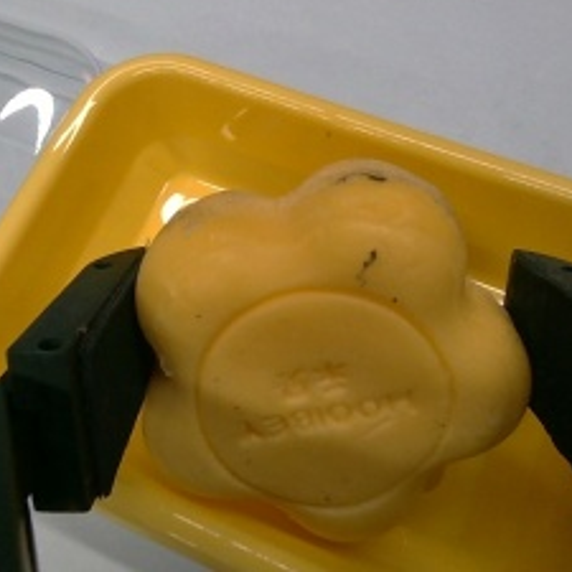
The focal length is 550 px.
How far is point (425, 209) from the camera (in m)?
0.071
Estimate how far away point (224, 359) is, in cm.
7.3
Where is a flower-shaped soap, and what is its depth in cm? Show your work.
Location: (344, 374)
Edge pixels: (228, 192), (398, 516)
Apparent size = √((398 - 228)² + (516 - 192)²) = 366 px
Actual size ≈ 5.2 cm
Depth = focal length × actual size / apparent size = 550 × 5.2 / 366 = 7.8 cm
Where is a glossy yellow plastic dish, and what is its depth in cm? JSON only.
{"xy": [179, 130], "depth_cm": 13.6}
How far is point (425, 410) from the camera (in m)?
0.074
